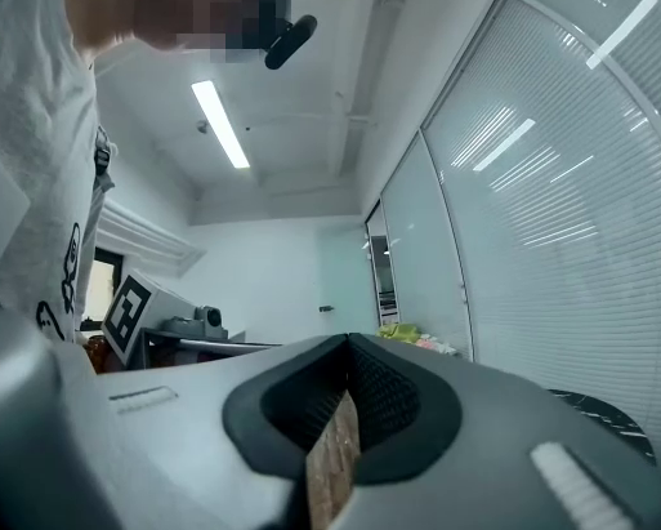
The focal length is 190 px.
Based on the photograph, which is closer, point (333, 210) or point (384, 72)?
point (384, 72)

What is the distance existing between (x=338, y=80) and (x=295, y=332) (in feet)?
10.825

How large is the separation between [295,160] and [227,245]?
1.781m

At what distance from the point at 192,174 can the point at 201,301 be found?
208.4 cm

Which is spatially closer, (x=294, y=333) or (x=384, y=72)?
(x=384, y=72)

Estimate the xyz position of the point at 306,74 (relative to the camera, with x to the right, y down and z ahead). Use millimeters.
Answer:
(-327, -2034, 1536)

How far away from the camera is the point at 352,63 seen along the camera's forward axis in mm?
1310

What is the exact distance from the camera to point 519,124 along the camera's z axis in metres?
0.456

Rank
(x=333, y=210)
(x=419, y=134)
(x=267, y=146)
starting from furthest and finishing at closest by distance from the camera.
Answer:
(x=333, y=210)
(x=267, y=146)
(x=419, y=134)

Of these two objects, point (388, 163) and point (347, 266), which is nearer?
point (388, 163)

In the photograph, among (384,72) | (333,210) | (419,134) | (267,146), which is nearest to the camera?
(419,134)

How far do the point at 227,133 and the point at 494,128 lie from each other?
6.979 ft

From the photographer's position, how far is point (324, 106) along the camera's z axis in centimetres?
198.4

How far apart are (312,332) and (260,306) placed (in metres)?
0.856

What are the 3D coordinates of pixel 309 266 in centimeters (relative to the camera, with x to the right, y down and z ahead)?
(-31.7, 2.2, 299.4)

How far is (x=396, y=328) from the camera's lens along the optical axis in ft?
4.885

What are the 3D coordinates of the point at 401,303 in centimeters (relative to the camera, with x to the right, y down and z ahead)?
(72.5, 41.2, 192.7)

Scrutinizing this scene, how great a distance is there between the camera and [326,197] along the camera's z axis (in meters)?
3.179

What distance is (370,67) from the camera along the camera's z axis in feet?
4.802

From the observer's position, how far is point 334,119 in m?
2.037

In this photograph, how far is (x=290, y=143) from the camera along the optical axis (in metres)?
2.562

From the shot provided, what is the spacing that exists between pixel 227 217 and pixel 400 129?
2920 mm

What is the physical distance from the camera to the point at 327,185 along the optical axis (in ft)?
10.551
